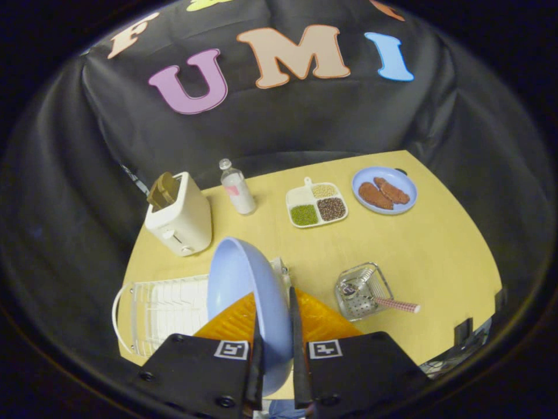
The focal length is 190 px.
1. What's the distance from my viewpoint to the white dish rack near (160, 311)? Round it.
Approximately 0.36 m.
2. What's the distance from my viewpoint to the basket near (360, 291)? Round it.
Approximately 0.33 m.
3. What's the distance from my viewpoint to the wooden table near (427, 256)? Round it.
Approximately 0.35 m.
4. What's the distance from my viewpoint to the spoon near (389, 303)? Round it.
Approximately 0.22 m.
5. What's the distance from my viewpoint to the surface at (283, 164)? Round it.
Approximately 0.88 m.
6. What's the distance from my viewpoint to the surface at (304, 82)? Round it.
Approximately 0.56 m.
